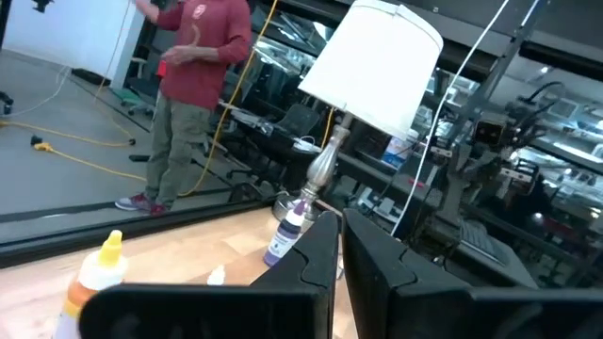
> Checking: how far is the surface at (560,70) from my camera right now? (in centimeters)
It's roughly 283.7 centimeters from the lens.
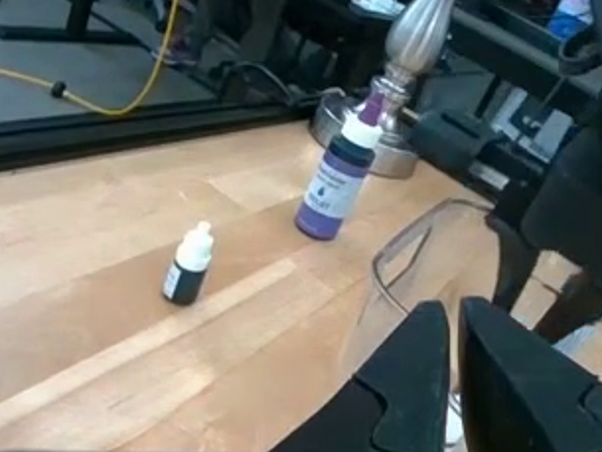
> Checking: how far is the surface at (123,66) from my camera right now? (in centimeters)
It's roughly 322.6 centimeters from the lens.
